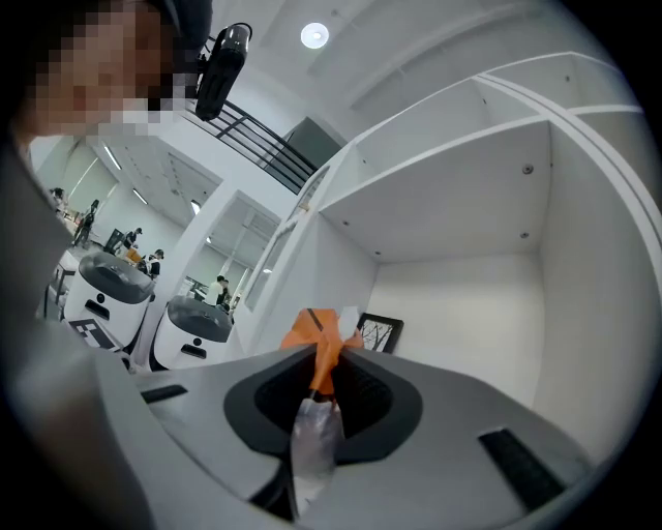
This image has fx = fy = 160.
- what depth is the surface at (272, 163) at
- Roughly 212.6 cm.
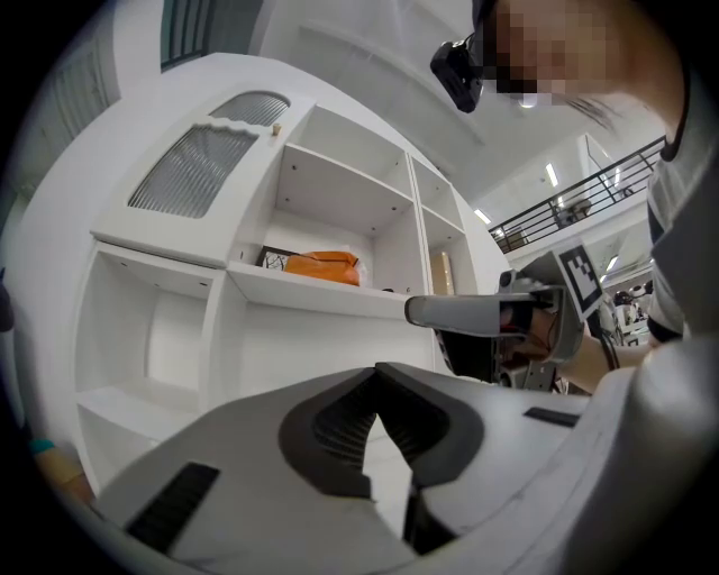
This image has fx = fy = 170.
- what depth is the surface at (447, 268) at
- Roughly 57.6 cm.
